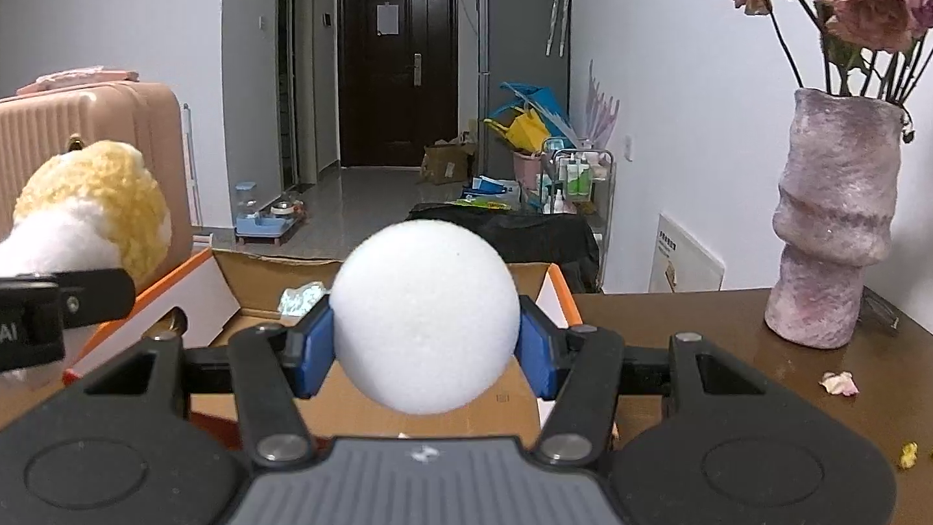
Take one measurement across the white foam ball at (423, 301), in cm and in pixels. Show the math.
Physical size ≈ 5.3 cm
Opposite edges: (414, 220), (436, 414)
Apparent size = √((436 - 414)² + (414 - 220)²) = 195 px
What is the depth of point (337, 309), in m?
0.123
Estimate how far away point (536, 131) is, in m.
2.447
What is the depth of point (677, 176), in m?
1.221
